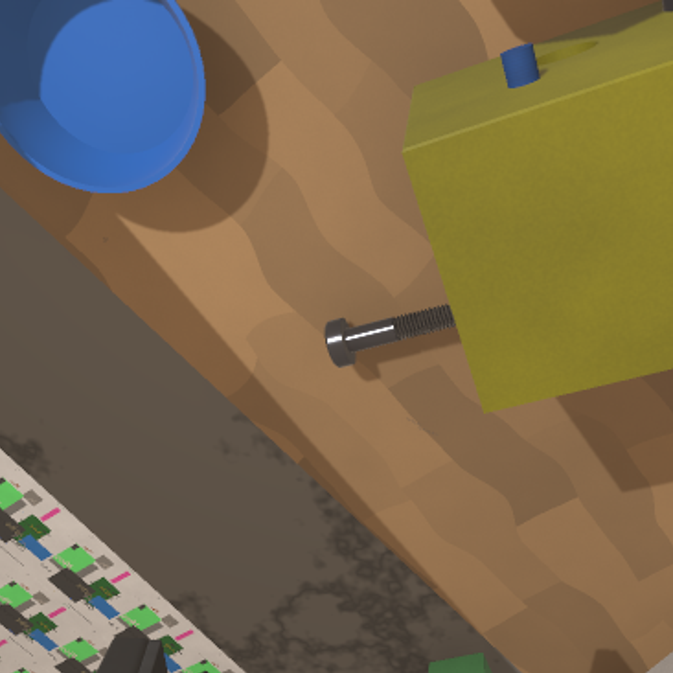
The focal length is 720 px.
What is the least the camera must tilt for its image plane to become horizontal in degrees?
28°

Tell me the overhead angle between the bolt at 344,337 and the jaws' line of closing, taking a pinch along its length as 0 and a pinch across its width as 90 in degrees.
18°

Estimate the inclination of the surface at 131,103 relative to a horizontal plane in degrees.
0°

